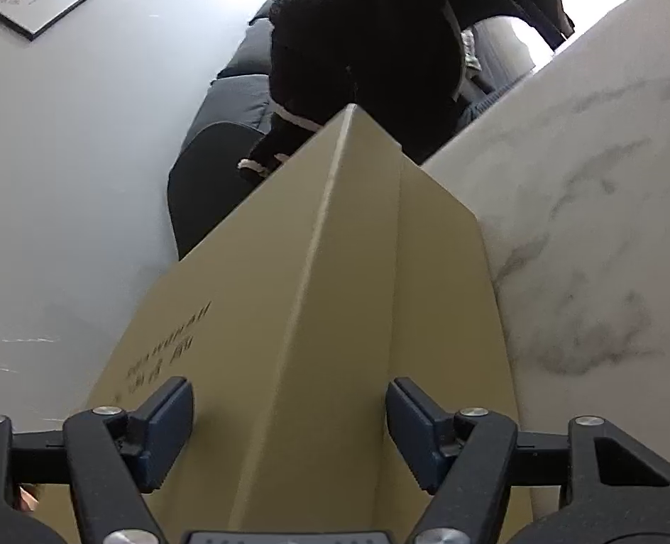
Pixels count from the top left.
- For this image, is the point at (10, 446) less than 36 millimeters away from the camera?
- No
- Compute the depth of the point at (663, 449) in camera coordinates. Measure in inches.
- Approximately 6.7 inches
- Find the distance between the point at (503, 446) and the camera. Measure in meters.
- Approximately 0.086 meters
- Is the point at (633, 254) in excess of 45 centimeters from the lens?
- No
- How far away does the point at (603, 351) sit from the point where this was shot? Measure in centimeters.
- Approximately 22.0 centimeters
